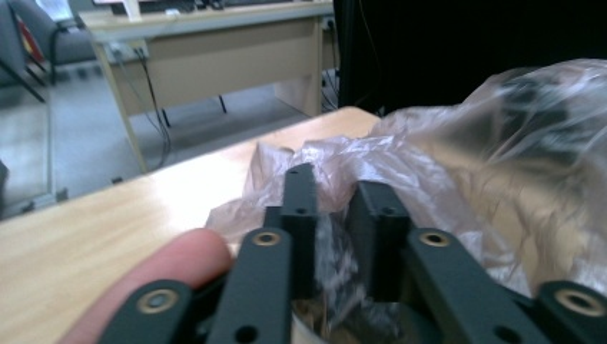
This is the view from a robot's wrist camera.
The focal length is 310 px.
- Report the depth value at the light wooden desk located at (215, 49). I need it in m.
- 1.59 m.
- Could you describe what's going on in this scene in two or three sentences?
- A gripper is reaching toward crinkled, see-through plastic on a wooden tabletop. Part of a person's hand shows beside the gripper. Behind it is an office-like room with another desk, some cables and a chair.
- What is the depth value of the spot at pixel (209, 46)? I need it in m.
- 1.57 m.
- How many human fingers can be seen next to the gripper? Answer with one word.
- One
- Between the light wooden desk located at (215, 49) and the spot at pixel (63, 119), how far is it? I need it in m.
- 1.49 m.
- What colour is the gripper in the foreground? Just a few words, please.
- Black or dark grey
